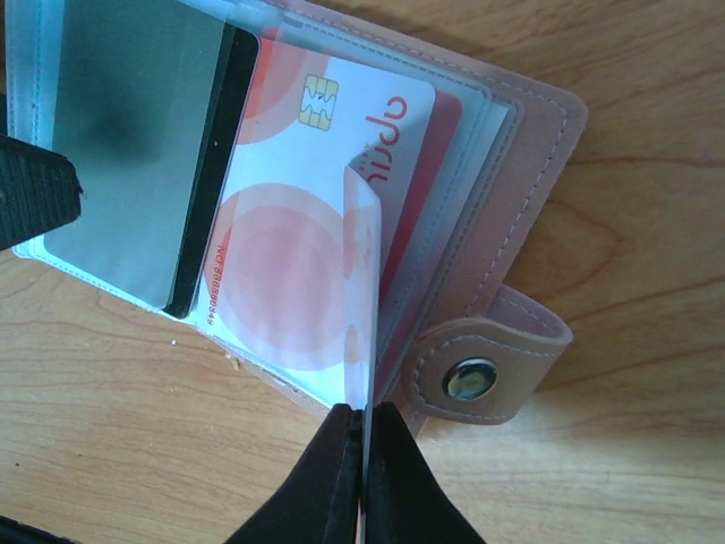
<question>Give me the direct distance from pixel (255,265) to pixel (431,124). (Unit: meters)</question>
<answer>about 0.060 m</answer>
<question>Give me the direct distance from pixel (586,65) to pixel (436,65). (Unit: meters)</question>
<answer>about 0.029 m</answer>
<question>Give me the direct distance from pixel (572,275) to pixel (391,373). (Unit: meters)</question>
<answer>about 0.047 m</answer>
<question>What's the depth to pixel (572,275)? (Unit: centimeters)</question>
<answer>about 9.5 cm</answer>
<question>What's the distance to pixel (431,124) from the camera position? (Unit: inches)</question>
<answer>about 3.7 in</answer>
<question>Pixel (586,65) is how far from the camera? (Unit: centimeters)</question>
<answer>about 8.6 cm</answer>
